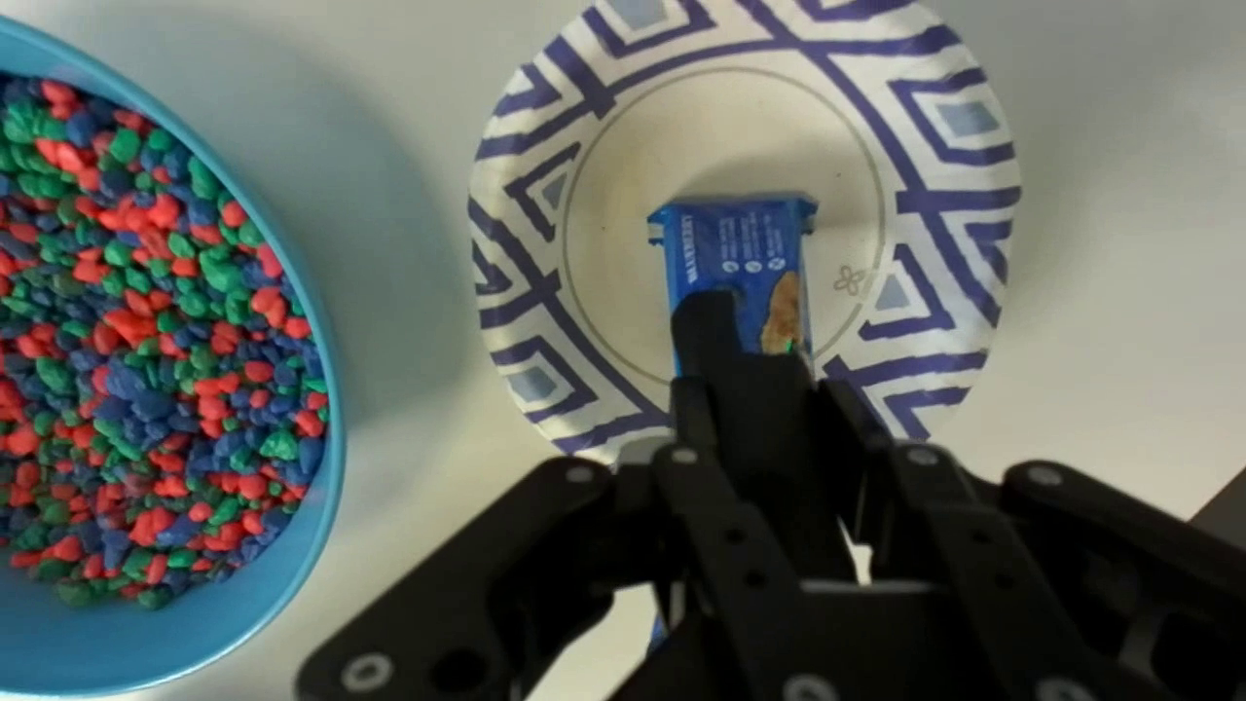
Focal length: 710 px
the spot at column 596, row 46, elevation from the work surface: 1.5 centimetres
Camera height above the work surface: 22.1 centimetres
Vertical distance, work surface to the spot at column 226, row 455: 4.1 centimetres
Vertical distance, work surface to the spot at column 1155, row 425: 0.0 centimetres
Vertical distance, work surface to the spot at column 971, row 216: 2.1 centimetres
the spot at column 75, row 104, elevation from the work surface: 4.0 centimetres
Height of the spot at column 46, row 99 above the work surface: 3.8 centimetres
